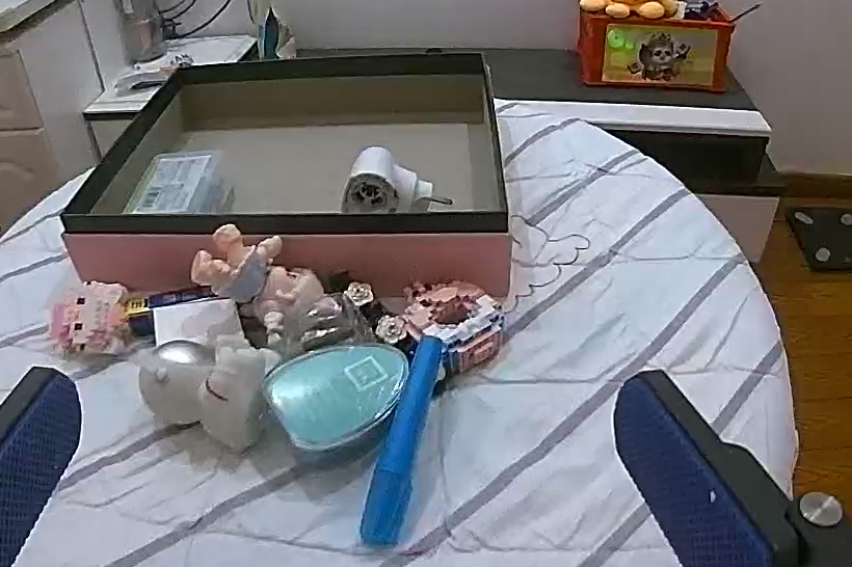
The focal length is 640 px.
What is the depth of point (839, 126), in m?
1.358
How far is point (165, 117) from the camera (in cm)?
54.5
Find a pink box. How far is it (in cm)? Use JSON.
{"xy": [281, 255], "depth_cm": 36.8}
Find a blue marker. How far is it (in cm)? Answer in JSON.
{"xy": [401, 442], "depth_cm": 26.5}
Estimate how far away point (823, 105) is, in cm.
134.4
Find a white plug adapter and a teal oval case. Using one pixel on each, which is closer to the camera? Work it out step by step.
White plug adapter: at (381, 180), depth ≈ 39.0 cm
Teal oval case: at (337, 395), depth ≈ 28.8 cm
Comparison: 28.8 < 39.0
Closer: teal oval case
